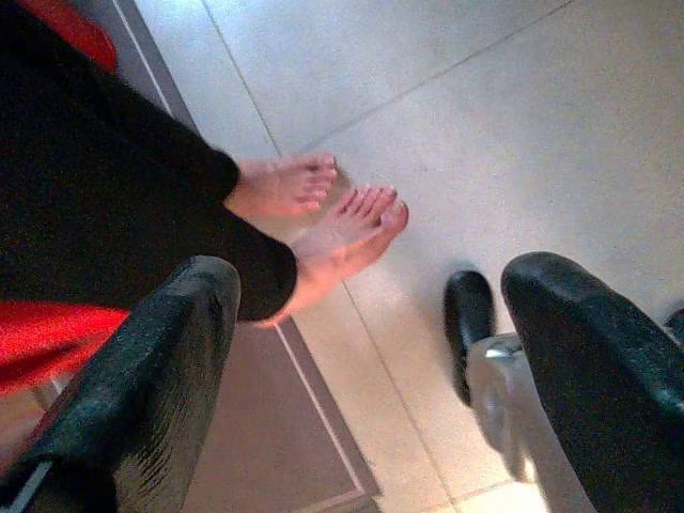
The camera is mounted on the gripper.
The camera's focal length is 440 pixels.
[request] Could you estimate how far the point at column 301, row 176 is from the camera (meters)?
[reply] About 0.643 metres
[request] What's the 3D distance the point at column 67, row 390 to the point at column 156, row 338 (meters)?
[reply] About 0.013 metres
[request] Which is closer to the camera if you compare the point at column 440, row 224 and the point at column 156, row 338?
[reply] The point at column 156, row 338
